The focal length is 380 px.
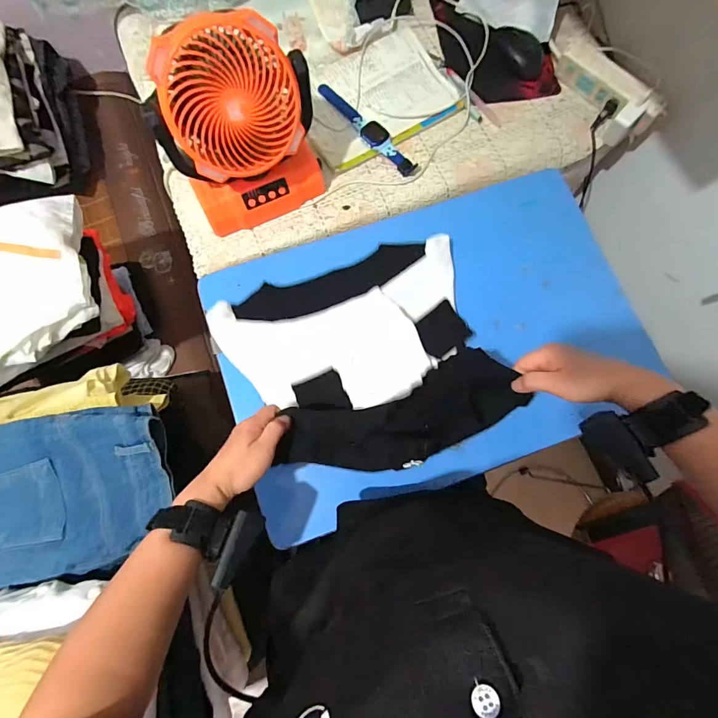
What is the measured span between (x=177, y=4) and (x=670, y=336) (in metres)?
1.096

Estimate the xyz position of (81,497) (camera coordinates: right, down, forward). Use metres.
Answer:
(-0.333, 0.167, 0.457)

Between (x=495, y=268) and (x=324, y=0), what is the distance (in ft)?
1.794

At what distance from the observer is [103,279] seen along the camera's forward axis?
707 millimetres

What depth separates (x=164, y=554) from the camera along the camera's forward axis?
318 millimetres

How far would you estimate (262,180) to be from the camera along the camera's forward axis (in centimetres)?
55.7

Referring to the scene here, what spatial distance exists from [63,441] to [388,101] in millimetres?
705

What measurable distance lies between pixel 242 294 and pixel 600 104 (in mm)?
684

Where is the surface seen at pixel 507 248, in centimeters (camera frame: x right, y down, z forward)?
(22.6, -16.8, 57.9)

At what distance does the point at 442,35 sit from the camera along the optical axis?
0.700 metres

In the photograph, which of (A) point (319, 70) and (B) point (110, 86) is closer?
(A) point (319, 70)

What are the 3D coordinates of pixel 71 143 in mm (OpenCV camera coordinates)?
(-701, -525, 931)

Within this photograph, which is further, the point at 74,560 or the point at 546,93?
the point at 546,93

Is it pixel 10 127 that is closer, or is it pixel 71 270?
pixel 71 270

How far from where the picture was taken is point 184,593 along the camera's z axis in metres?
0.320

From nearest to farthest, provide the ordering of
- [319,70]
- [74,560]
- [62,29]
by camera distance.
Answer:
[74,560], [319,70], [62,29]

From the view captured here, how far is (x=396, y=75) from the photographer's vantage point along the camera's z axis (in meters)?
0.666

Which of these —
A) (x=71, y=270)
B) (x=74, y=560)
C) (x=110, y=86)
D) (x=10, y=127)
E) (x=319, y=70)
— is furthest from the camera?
(x=110, y=86)

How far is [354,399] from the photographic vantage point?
48.8 cm

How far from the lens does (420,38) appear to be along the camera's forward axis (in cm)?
69.3

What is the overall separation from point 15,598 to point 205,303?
433 mm

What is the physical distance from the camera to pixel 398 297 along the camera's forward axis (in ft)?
1.805

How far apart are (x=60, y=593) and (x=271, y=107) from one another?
625mm
